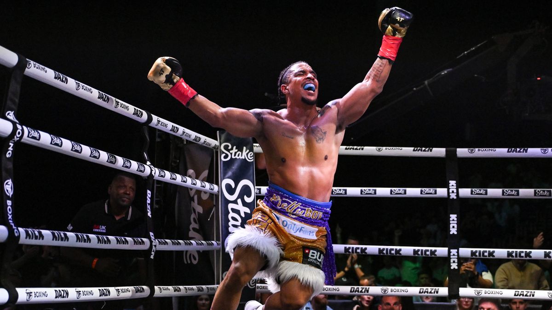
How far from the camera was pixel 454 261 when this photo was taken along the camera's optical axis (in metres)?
3.17

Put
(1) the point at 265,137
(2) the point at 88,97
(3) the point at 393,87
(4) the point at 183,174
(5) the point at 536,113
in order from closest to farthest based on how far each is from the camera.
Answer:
(2) the point at 88,97
(1) the point at 265,137
(4) the point at 183,174
(5) the point at 536,113
(3) the point at 393,87

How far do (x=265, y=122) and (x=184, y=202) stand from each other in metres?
0.91

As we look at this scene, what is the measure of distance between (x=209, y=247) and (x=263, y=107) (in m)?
4.76

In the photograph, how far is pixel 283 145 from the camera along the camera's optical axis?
272cm

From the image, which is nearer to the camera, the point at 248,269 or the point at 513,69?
the point at 248,269

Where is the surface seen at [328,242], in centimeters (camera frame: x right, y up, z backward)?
(26, -44, -277)

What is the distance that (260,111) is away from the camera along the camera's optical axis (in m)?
2.80

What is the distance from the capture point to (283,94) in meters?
3.02

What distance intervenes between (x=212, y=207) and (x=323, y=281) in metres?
1.07

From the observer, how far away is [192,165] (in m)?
3.40

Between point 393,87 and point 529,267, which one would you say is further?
point 393,87

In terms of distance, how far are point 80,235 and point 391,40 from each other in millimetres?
1780

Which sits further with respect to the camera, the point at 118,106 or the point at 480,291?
the point at 480,291

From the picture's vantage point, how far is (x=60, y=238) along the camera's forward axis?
6.61 ft

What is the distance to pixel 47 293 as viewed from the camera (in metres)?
1.92

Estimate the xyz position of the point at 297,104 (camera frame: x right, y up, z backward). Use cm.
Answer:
(11, 26, -287)

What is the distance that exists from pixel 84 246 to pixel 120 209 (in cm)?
124

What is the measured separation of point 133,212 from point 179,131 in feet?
2.58

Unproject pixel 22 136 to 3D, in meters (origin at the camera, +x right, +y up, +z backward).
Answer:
(-0.85, 0.06, -1.87)

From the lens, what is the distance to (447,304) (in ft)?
12.5

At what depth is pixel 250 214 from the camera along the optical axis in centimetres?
336

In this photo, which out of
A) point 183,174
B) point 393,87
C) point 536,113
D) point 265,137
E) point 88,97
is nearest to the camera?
point 88,97
